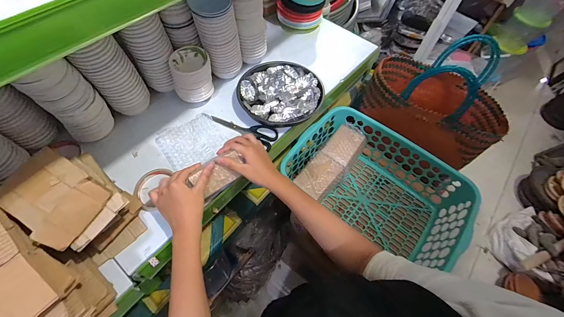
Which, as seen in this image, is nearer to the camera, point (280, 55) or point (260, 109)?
point (260, 109)

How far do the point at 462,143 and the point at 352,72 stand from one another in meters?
0.36

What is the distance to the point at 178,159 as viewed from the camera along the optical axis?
56.8 cm

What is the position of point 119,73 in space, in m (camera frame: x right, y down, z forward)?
(-0.337, -0.176, 0.541)

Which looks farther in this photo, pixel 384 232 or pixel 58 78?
pixel 384 232

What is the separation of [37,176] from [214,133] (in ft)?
1.04

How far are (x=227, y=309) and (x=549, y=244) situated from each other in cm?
173.2

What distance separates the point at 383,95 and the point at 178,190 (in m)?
0.61

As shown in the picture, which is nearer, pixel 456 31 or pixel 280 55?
pixel 280 55

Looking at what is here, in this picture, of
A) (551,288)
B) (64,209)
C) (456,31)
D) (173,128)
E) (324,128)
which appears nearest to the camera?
(64,209)

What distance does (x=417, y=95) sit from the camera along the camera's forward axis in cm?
90.0

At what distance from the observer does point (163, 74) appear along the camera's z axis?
1.972 ft

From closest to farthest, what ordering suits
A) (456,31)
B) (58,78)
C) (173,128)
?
1. (58,78)
2. (173,128)
3. (456,31)

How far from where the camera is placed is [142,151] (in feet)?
1.93

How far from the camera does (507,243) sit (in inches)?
58.28

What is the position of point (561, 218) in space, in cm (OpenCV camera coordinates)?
(162.9, 35.2, 151.6)

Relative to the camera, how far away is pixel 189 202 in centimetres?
45.5

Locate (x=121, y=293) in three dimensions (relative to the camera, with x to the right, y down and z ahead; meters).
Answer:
(-0.269, 0.226, 0.436)

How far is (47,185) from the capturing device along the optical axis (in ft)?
1.27

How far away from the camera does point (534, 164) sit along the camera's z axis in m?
1.82

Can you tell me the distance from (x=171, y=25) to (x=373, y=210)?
70.5 centimetres

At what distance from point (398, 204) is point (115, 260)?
0.72 metres

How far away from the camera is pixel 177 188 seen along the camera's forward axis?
452 millimetres
